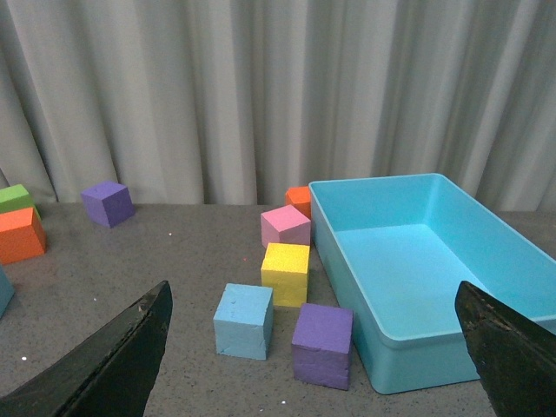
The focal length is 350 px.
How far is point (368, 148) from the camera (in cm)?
66.3
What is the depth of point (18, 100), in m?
0.628
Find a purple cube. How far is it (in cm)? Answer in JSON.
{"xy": [322, 344], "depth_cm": 34.2}
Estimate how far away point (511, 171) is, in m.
0.688
